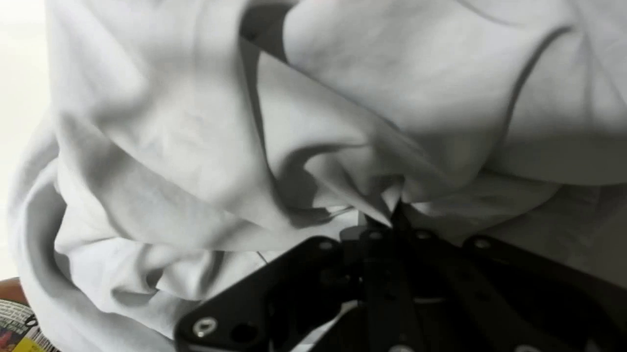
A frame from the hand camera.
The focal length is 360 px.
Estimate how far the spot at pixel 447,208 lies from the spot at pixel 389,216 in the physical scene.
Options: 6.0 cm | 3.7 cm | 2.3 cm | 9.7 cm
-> 2.3 cm
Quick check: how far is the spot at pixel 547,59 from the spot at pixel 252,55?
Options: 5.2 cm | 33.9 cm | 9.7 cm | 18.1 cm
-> 9.7 cm
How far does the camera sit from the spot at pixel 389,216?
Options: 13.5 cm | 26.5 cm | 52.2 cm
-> 13.5 cm
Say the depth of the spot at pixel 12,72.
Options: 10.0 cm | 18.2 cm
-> 18.2 cm
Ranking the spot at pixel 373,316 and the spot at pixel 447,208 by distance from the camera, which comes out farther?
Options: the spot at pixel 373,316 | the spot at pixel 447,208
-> the spot at pixel 447,208
